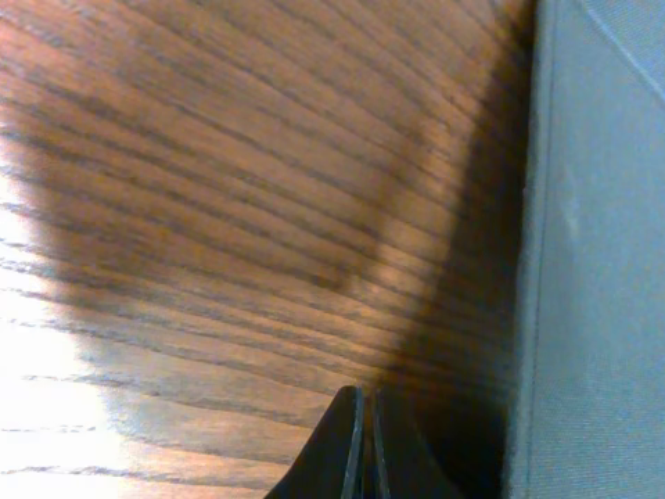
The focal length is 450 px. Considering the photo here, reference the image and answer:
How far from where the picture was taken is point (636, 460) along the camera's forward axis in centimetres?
10.8

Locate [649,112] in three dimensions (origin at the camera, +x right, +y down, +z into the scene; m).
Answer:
(0.099, -0.043, 0.133)

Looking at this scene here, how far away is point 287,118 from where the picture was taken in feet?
0.309

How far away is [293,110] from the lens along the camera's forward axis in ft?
0.308

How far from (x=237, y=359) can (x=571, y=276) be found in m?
0.081

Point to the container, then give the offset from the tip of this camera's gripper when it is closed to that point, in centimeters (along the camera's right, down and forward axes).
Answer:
(639,305), offset (7.9, -1.8, 2.3)

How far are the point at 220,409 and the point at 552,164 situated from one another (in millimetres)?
98

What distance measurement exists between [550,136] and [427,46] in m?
0.035

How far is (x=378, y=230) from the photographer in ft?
0.375

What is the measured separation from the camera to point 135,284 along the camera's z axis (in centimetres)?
9.3

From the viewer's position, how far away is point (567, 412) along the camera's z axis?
0.303ft

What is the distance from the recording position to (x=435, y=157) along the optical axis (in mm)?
114

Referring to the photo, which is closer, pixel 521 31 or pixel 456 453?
pixel 521 31

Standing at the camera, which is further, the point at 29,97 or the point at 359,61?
the point at 359,61

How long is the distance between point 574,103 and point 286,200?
7.6 centimetres

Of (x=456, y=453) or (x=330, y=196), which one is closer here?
(x=330, y=196)

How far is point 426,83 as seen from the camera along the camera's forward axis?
0.105 m

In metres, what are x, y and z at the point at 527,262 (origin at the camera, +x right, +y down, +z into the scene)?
(0.041, 0.003, 0.092)
